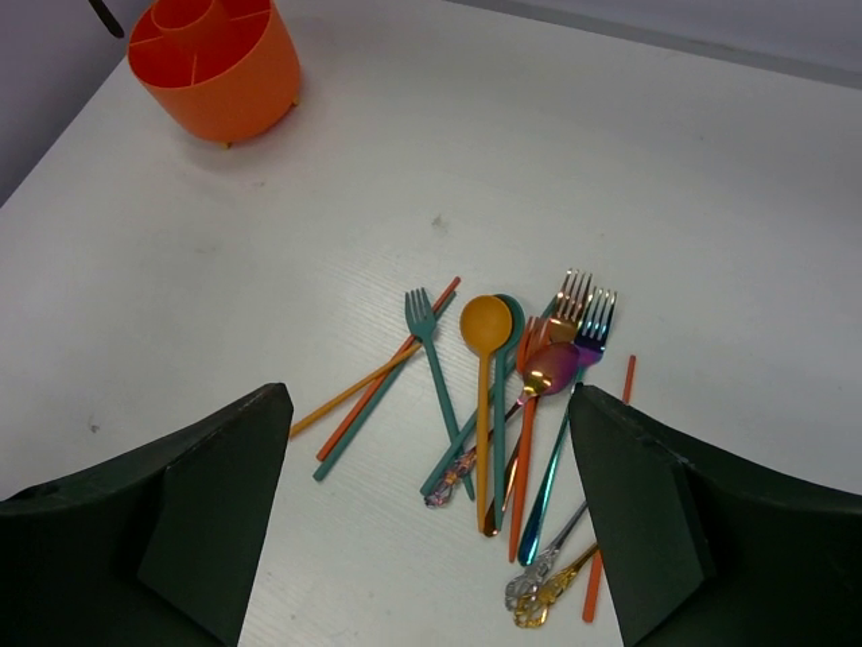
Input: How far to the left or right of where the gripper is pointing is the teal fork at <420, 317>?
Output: left by 6 millimeters
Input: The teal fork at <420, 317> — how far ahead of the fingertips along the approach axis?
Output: 208 millimeters
